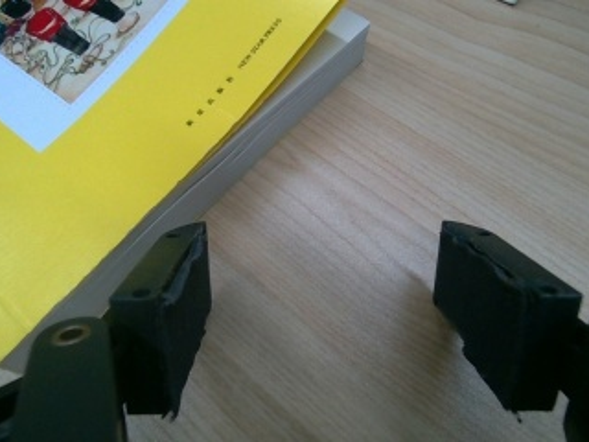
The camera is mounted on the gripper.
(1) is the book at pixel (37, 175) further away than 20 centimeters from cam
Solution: No
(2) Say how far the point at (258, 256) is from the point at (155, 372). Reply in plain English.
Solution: The distance of the point at (258, 256) from the point at (155, 372) is about 5.3 centimeters.
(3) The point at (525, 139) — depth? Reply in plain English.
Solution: Looking through the camera, the point at (525, 139) is about 13.5 centimeters away.
